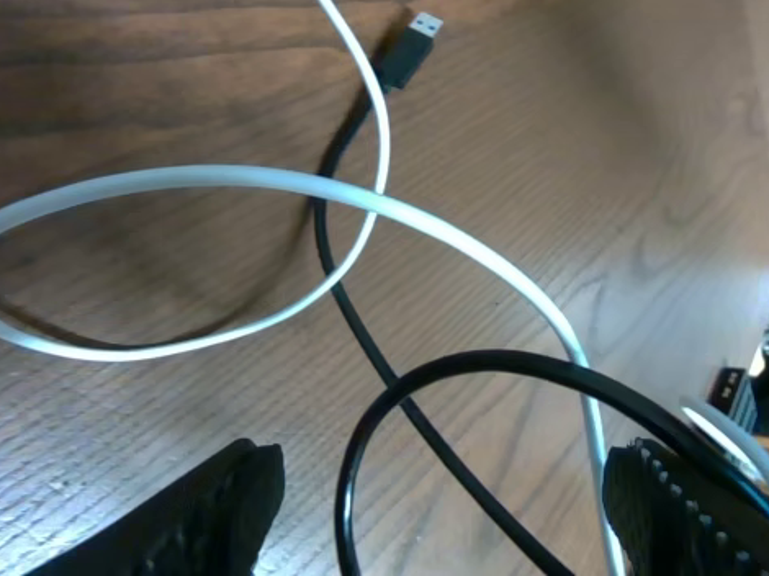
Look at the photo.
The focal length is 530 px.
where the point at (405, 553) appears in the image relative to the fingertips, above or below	Below.
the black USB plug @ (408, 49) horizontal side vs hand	Left.
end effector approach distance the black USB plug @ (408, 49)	18.5cm.
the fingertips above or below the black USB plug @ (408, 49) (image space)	Below.
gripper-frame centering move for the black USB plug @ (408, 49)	Left by 1.7cm; up by 6.1cm.
